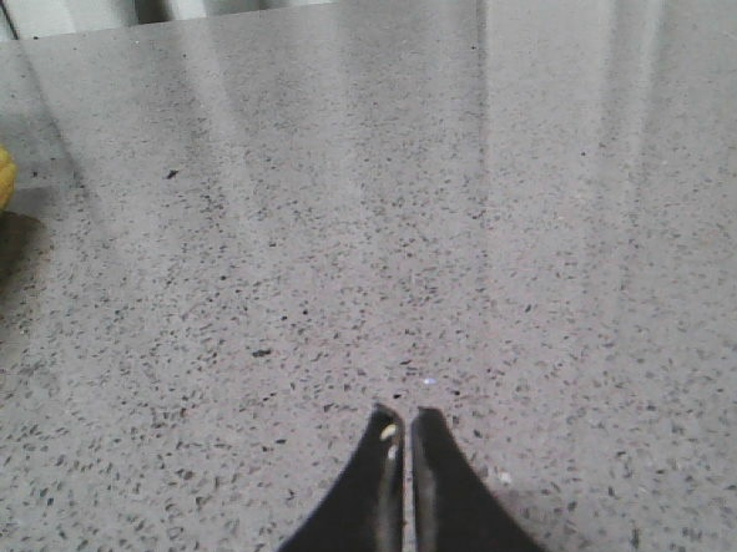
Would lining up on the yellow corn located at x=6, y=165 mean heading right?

no

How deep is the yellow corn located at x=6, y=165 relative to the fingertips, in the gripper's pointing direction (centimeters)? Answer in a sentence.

Along where the gripper points, the separation between its tips and the yellow corn located at x=6, y=165 is 18.9 cm.

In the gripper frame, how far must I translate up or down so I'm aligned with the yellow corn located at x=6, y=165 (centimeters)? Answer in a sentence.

The up/down offset of the yellow corn located at x=6, y=165 from the tool axis, in the gripper frame, is 2.4 cm up.

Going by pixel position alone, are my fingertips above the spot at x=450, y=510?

Yes.

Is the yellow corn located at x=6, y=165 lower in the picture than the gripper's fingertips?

No.

